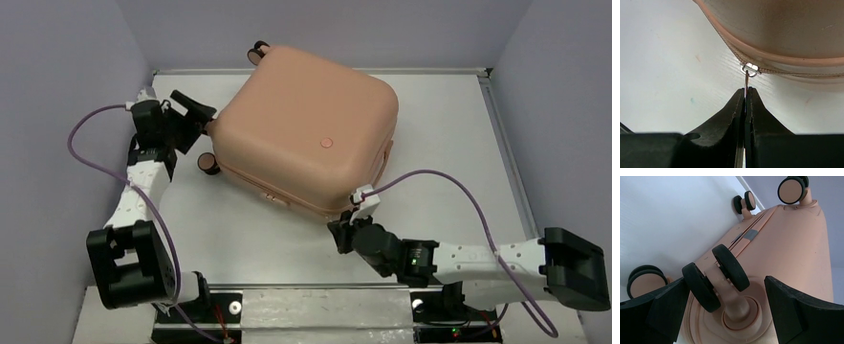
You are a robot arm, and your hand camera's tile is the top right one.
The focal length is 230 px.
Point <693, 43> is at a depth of 0.313 metres.
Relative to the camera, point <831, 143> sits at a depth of 0.031 metres.
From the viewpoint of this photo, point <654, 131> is 0.299 metres away.
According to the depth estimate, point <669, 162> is 0.032 metres from the camera.
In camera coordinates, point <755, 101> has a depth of 0.118 metres.
